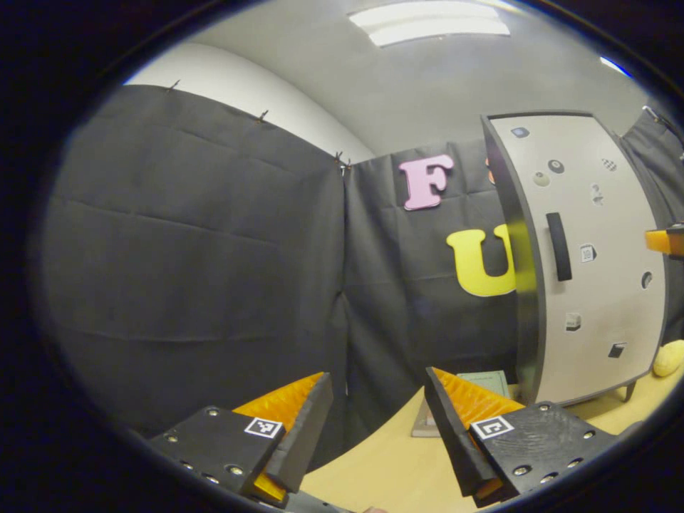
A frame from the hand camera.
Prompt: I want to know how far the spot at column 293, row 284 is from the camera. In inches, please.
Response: About 35.7 inches.

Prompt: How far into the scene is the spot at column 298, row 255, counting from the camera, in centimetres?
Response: About 97.0 centimetres.

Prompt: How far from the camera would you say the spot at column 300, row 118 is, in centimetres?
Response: About 161.5 centimetres.

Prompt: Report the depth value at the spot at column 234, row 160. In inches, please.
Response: About 30.3 inches.

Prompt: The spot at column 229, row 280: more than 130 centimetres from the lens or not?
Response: No.

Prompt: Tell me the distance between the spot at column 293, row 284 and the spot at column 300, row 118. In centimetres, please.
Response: About 164.5 centimetres.

